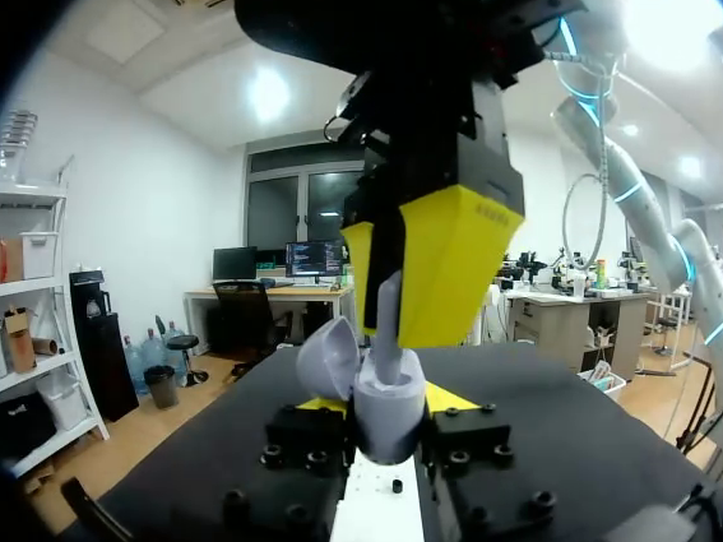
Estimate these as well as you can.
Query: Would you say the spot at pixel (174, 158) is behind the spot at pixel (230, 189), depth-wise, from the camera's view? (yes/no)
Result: no
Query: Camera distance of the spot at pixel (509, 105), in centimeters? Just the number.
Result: 196
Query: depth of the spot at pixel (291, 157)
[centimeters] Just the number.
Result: 309
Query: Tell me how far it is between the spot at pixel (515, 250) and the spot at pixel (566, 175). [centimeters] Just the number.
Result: 116
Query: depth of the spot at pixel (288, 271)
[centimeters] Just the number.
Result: 255
